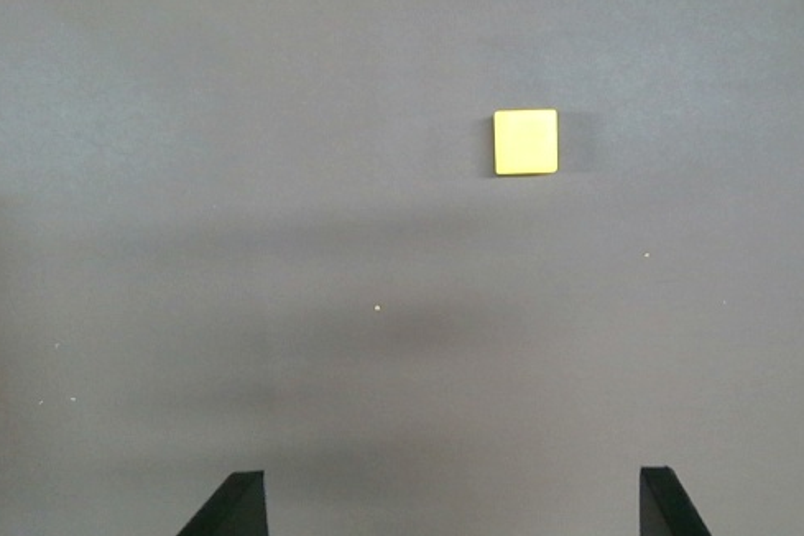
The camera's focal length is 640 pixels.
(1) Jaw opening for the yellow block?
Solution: approximately 48 millimetres
